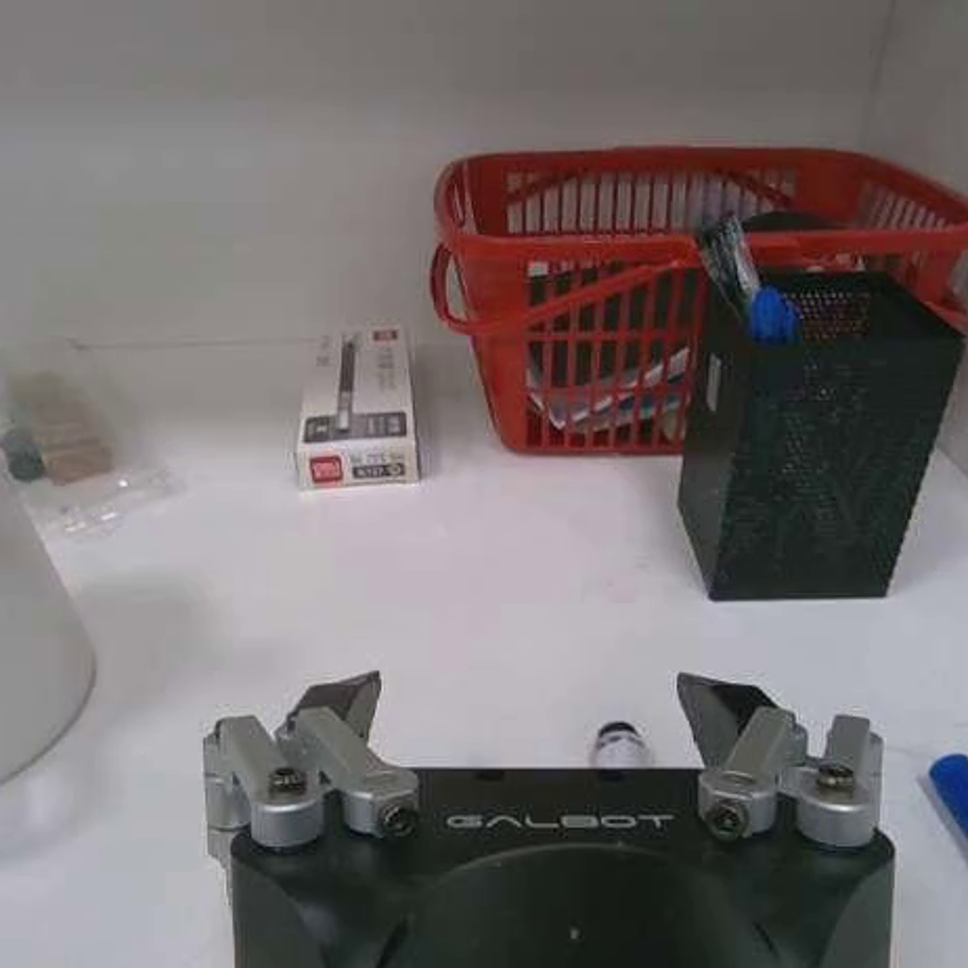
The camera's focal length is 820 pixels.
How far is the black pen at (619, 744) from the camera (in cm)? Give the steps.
Real size ≈ 1.7 cm
Opposite edges: (594, 744), (646, 744)
Apparent size = 646 − 594 = 52 px
Depth = focal length × real size ÷ apparent size = 820 × 1.7 ÷ 52 = 26.8 cm
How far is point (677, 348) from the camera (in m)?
0.376
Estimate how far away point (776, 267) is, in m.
0.338
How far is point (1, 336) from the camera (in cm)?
53.4
